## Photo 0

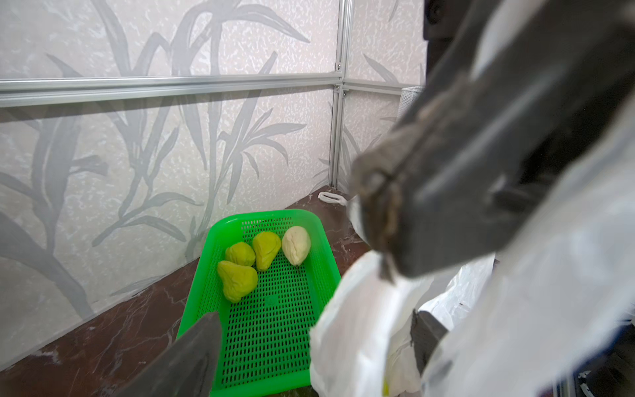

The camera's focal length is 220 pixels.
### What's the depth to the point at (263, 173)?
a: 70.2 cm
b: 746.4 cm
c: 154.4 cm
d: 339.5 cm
a

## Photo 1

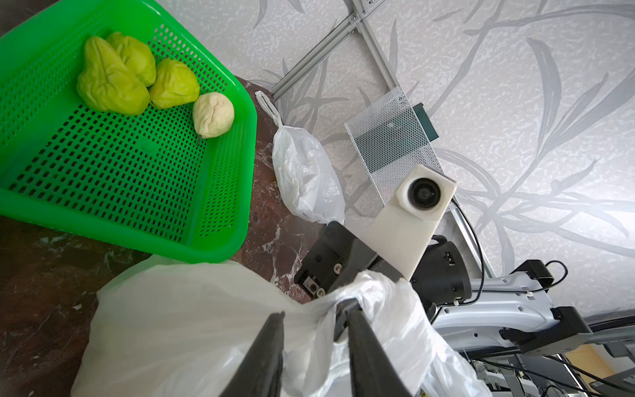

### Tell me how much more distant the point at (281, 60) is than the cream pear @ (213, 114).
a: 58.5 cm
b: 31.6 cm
b

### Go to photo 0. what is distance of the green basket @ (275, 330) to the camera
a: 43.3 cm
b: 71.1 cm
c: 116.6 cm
a

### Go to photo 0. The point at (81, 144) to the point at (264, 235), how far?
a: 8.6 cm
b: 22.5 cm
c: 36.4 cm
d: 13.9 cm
c

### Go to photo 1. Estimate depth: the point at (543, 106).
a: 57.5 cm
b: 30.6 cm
a

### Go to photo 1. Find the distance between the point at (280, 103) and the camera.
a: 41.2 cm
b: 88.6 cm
b

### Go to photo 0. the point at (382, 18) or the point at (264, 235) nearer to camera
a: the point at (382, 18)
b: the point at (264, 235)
b

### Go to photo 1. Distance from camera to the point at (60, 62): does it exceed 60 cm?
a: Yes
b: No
b

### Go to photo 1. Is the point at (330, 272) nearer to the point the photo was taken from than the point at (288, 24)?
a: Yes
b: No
a

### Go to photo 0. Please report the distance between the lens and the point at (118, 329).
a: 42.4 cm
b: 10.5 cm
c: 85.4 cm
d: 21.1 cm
a

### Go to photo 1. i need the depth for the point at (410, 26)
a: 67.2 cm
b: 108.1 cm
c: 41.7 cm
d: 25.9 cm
a

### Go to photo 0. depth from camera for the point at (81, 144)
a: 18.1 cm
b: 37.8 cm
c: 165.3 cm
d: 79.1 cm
b

